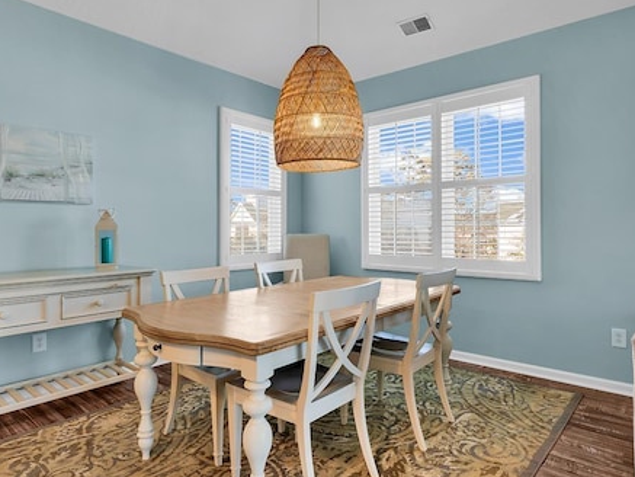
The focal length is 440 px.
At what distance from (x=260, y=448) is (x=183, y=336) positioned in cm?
51

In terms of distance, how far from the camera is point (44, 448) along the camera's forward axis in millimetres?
2284

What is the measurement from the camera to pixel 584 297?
3142 millimetres

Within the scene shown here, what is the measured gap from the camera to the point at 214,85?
13.2 feet

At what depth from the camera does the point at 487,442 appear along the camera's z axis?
2.30 meters

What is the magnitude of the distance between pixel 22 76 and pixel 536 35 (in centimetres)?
369

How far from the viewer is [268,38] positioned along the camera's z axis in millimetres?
3515

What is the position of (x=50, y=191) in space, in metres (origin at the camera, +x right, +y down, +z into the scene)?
(-1.84, -0.33, 3.01)

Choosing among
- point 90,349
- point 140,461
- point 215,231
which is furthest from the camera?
point 215,231

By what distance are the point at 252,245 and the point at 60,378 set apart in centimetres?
196

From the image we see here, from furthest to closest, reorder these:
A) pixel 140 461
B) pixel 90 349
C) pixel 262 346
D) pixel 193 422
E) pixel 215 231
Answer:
pixel 215 231 > pixel 90 349 > pixel 193 422 > pixel 140 461 > pixel 262 346

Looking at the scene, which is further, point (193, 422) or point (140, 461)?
point (193, 422)

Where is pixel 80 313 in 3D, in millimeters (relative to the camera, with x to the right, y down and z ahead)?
(-1483, 468, 2754)

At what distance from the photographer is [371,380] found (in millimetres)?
3229

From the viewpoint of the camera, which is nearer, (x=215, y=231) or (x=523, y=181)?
(x=523, y=181)

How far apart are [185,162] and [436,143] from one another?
7.28 feet

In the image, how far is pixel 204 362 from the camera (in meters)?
1.72

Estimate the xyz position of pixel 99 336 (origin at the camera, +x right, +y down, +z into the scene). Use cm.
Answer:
(-165, 74, 333)

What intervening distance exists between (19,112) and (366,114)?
2.87 meters

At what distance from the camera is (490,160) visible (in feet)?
11.7

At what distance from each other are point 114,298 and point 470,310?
2756 millimetres

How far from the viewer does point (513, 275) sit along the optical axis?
3429 millimetres

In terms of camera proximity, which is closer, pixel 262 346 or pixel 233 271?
pixel 262 346
